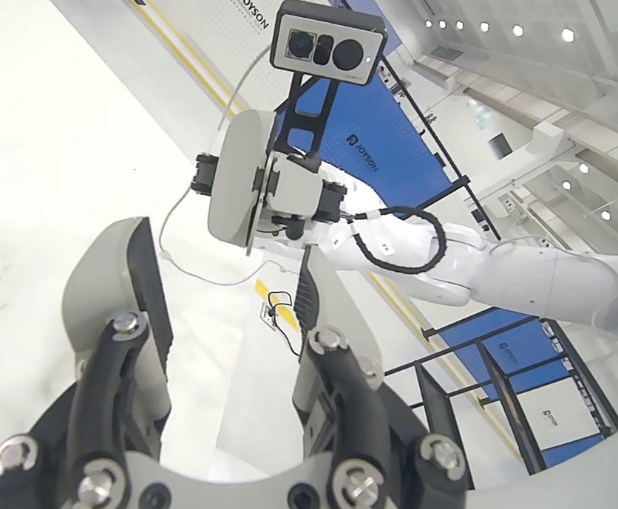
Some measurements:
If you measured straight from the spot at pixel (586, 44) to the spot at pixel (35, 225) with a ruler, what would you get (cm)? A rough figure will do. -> ~776 cm
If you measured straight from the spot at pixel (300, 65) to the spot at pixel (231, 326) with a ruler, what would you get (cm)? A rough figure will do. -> ~38 cm
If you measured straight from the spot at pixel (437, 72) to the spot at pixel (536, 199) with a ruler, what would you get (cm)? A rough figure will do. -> ~311 cm
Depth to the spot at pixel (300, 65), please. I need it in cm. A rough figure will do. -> That's 23 cm.
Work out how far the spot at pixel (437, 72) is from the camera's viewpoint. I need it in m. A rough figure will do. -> 7.52 m.
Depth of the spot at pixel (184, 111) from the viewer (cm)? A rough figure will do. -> The spot at pixel (184, 111) sits about 232 cm away.
